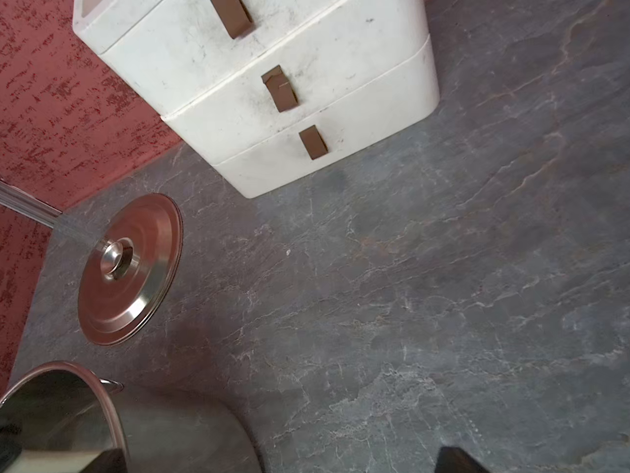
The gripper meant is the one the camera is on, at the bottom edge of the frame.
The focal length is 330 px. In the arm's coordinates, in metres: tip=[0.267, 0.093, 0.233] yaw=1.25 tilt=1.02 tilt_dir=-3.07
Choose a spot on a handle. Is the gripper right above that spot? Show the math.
Handle: pixel (277, 81)
Where the gripper would land: (423, 457)
Error right in the image ≈ -0.056 m
Error up in the image ≈ 0.299 m
Image right, in the arm's axes = (cos(yaw), sin(yaw)) = (cos(1.25), sin(1.25)) = (0.315, 0.949)
Image up, in the arm's axes = (-sin(yaw), cos(yaw)) = (-0.949, 0.315)
Move = error right · image right + error up · image up = -0.056 · (0.315, 0.949) + 0.299 · (-0.949, 0.315) = (-0.301, 0.041) m
New position = tip + move = (0.267, 0.093) + (-0.301, 0.041) = (-0.034, 0.134) m
Length of the move = √((-0.301)² + 0.041²) = 0.304 m
Lined up (within 0.02 m)? 0.304 ≥ 0.02, so no
